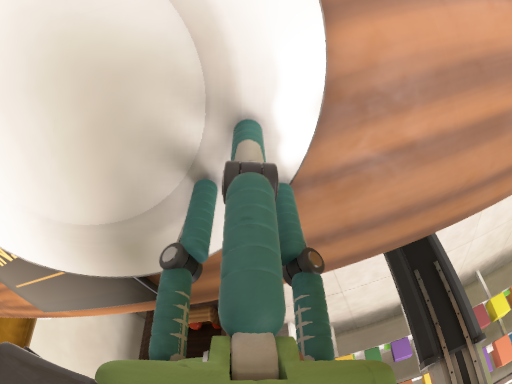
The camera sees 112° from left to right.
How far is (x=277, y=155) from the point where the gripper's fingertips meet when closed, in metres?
0.024

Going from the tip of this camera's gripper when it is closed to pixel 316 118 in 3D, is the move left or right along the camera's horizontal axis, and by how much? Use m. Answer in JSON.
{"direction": "right", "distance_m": 0.036}

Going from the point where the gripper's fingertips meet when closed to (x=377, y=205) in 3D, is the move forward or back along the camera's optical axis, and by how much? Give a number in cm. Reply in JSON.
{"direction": "forward", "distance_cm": 4.7}

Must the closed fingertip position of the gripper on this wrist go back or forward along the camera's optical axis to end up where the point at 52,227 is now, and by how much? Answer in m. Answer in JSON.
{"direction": "forward", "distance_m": 0.021}

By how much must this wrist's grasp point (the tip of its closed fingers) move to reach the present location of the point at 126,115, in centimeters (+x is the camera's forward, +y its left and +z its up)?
(-1.5, 5.9, 3.5)

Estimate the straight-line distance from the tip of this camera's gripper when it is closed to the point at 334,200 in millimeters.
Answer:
73

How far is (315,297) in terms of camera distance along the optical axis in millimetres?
97

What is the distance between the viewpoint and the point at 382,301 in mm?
2167

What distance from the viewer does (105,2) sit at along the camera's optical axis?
0.077 meters

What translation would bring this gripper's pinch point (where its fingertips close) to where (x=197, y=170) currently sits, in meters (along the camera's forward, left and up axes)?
(0.015, 0.027, 0.009)

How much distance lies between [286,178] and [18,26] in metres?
0.166

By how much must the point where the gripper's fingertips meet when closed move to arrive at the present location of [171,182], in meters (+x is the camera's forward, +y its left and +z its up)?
(0.020, 0.045, 0.003)

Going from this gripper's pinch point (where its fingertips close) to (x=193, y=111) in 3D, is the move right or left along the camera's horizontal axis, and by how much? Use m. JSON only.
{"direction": "left", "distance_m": 0.025}

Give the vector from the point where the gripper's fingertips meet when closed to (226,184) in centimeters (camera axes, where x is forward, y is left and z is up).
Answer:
(-5.6, 0.3, -0.1)

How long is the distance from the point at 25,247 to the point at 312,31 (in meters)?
0.243

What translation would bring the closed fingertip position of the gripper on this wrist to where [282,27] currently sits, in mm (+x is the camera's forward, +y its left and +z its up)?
(-39, -16, 63)

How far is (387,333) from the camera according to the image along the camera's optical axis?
7.896 ft

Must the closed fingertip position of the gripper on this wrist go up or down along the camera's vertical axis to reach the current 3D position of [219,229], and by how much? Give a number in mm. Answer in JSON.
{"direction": "down", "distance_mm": 28}

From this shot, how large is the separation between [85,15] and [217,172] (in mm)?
105

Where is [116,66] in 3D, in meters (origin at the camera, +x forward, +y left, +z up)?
(0.098, 0.063, 0.057)
